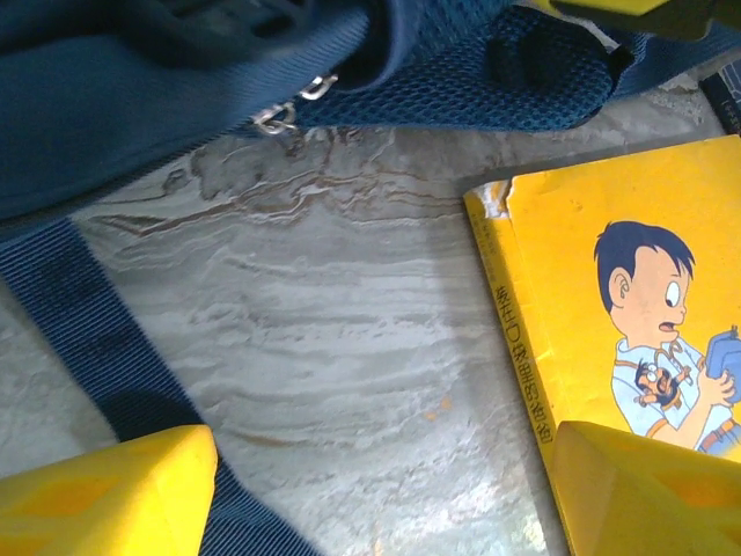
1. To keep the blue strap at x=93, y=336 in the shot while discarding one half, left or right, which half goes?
right
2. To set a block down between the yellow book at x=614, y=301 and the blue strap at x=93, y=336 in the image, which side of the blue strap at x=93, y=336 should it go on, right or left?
right
